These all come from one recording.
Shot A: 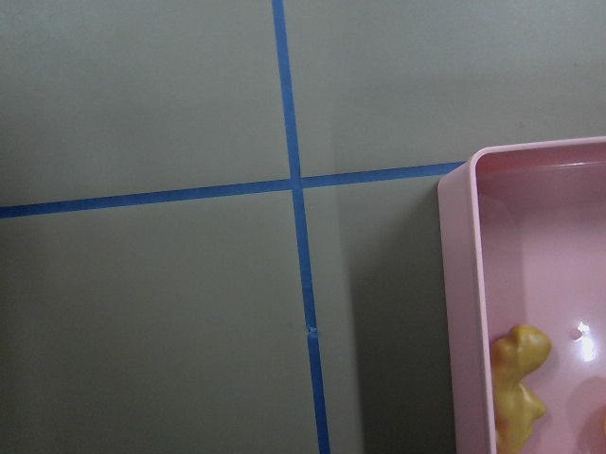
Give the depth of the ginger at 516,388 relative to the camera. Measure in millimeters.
372
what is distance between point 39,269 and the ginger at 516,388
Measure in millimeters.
430
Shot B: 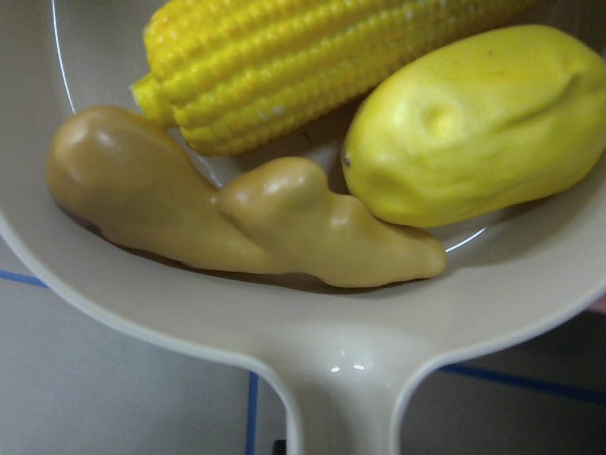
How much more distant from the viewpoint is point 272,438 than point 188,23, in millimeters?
325
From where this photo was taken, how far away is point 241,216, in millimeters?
143
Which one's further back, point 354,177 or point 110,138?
point 354,177
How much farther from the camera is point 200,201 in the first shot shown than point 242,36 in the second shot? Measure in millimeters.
262
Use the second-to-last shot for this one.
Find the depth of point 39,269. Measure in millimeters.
396
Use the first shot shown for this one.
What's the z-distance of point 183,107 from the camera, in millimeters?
393
